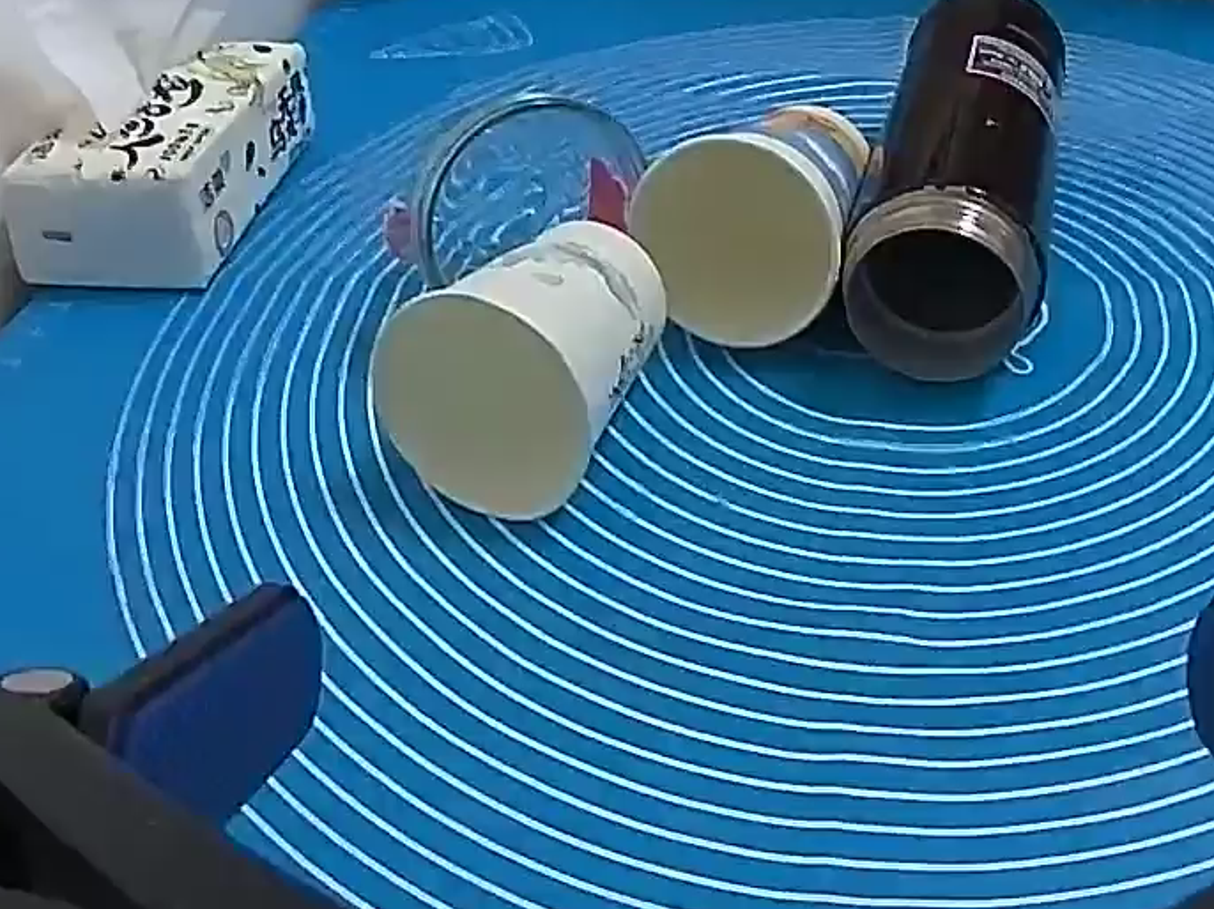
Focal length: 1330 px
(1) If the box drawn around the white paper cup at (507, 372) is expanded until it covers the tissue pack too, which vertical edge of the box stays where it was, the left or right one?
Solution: Right
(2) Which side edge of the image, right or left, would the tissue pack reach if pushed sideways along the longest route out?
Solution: Right
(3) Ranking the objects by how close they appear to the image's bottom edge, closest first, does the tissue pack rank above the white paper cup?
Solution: No
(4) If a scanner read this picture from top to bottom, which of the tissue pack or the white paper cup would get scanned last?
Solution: The white paper cup
